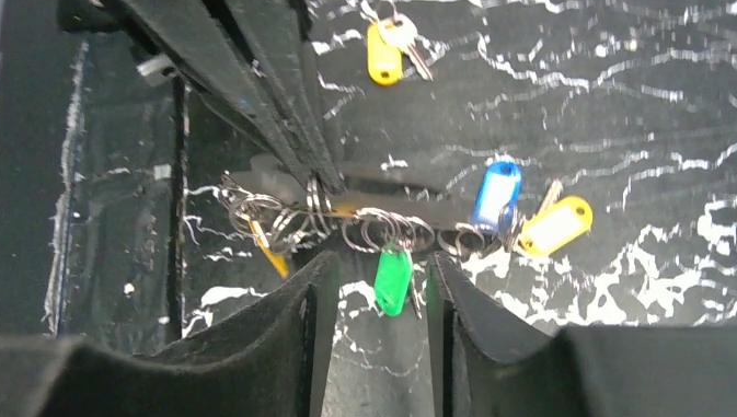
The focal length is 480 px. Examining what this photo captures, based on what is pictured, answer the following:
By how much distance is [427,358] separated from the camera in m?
0.261

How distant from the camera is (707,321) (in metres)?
0.253

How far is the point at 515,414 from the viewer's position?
51 mm

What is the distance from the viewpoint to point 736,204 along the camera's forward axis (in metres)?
0.271

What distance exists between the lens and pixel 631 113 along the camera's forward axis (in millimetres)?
295

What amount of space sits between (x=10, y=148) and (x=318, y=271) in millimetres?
302

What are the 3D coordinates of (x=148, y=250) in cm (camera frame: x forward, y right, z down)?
(29.8, -13.3, 2.5)

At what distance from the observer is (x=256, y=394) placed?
0.068 m

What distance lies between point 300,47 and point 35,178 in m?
0.240

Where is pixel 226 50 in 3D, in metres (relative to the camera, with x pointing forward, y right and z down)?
(0.159, -0.046, -0.052)

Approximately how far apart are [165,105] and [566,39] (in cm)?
27.5

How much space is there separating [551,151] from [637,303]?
103mm

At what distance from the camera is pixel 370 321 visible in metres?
0.270

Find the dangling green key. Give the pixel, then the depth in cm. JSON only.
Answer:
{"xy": [391, 279], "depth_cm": 26.4}

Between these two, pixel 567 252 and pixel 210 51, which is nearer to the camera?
pixel 210 51

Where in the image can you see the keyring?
[383, 231]

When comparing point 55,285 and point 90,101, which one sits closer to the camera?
point 55,285

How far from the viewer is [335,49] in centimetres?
32.7

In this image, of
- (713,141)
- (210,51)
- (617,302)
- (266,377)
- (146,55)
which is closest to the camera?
(266,377)
